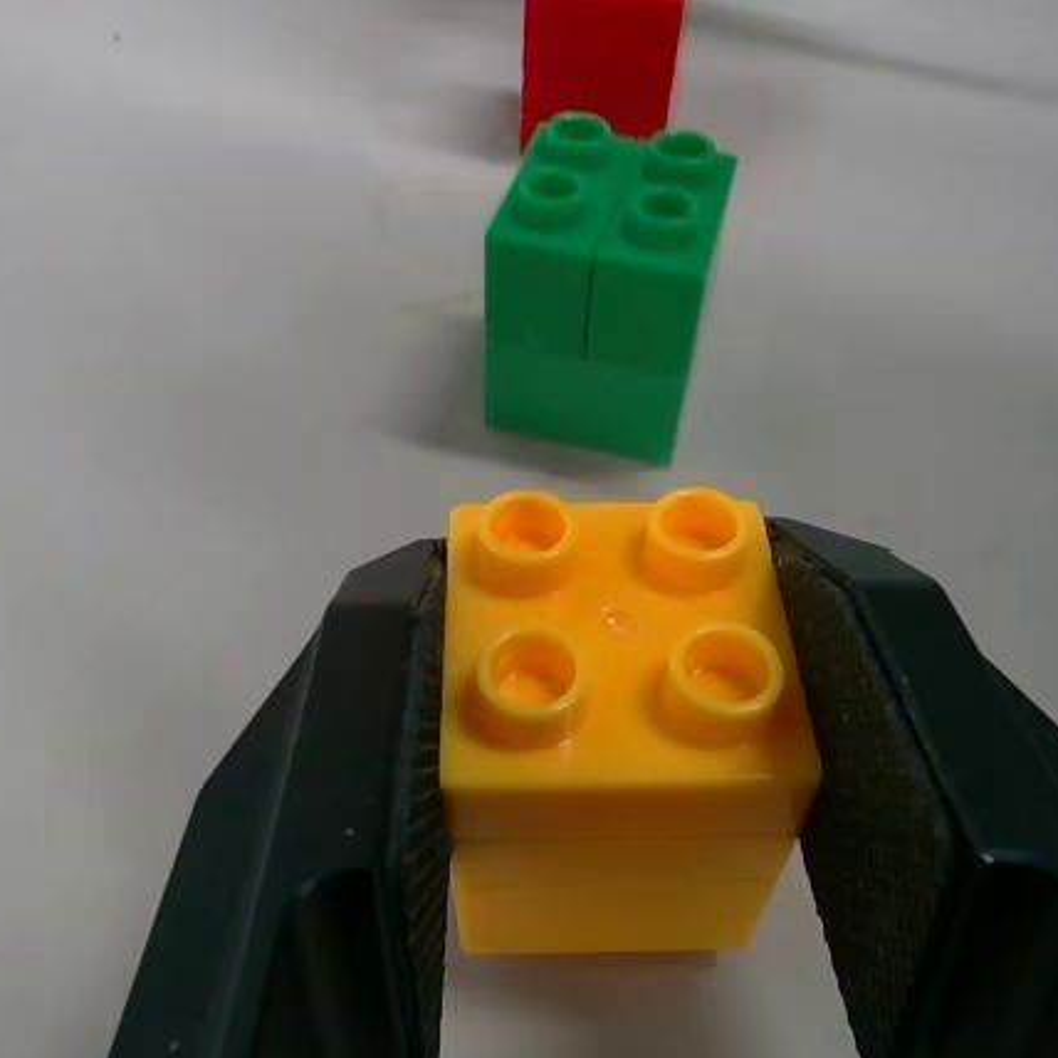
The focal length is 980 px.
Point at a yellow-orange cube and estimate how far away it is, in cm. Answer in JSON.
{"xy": [624, 708], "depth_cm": 8.2}
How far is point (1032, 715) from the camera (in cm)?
6.6
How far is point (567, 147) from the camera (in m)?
0.140
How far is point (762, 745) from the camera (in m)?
0.080
